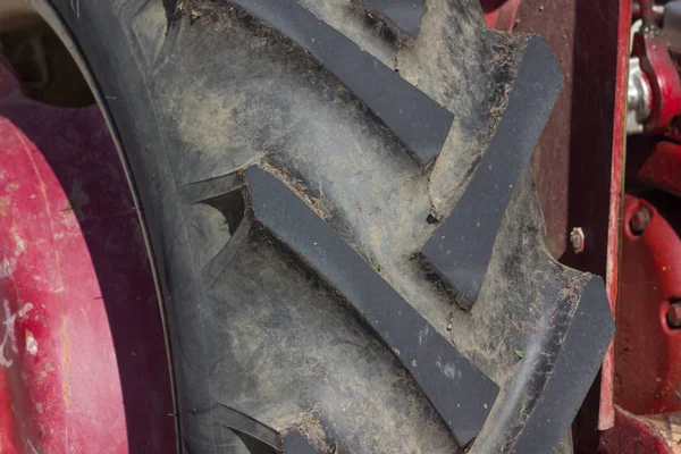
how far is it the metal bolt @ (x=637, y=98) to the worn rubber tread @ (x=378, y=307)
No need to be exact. Somewhere around 341 mm.
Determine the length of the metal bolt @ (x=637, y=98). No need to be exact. 54 mm.
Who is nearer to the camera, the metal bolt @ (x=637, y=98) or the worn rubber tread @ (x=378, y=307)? The worn rubber tread, I think.
